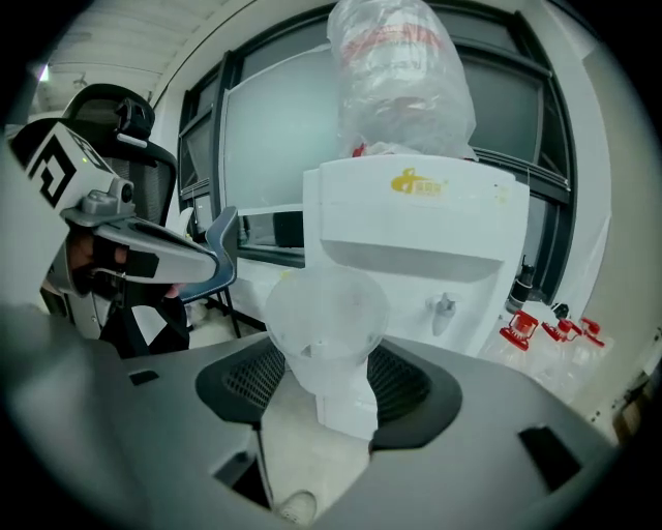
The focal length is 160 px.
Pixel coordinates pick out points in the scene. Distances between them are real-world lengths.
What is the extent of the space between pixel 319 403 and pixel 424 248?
51.8 centimetres

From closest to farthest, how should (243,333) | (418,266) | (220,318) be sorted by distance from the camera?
(418,266), (243,333), (220,318)

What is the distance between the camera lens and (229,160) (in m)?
1.108

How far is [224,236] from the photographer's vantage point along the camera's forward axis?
675mm

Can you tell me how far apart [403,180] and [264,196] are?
1.156 metres

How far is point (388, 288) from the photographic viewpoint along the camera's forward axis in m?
0.230

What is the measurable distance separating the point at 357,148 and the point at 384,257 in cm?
19.0

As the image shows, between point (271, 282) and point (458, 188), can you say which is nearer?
point (458, 188)

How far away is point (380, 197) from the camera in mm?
164

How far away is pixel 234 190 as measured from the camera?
1177mm

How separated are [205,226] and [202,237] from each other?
207 millimetres

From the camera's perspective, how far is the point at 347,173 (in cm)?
17.0

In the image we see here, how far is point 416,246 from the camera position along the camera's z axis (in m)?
0.165

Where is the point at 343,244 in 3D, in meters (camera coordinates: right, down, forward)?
(0.021, -0.023, 0.226)

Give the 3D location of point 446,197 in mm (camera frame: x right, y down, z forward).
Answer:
(124, -67, 136)

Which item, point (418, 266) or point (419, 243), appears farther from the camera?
point (418, 266)

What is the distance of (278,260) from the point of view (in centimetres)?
111.9

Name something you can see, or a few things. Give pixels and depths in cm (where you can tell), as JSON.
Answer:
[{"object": "water dispenser", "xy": [414, 223]}, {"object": "cup", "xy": [326, 311]}, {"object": "tap", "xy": [443, 308], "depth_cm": 15.9}]
